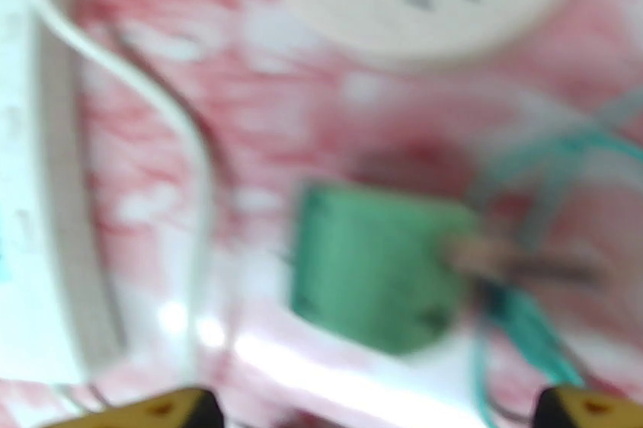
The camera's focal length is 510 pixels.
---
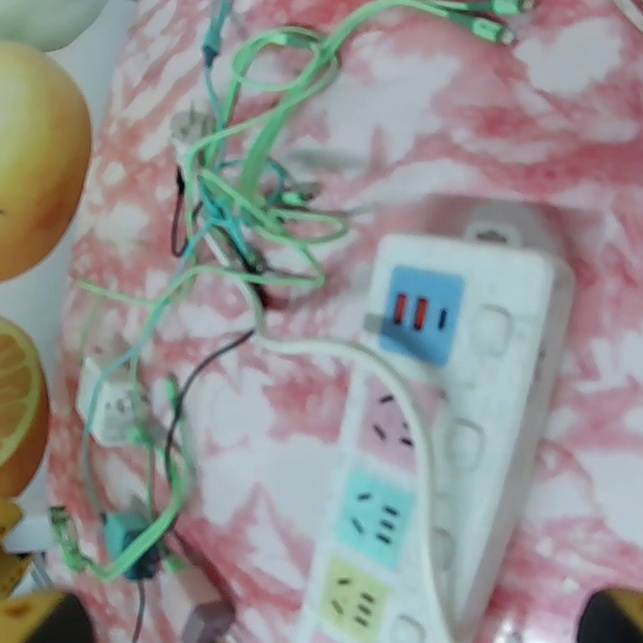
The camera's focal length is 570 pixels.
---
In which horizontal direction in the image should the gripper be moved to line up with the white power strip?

right

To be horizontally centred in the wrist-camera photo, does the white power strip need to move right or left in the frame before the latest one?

right

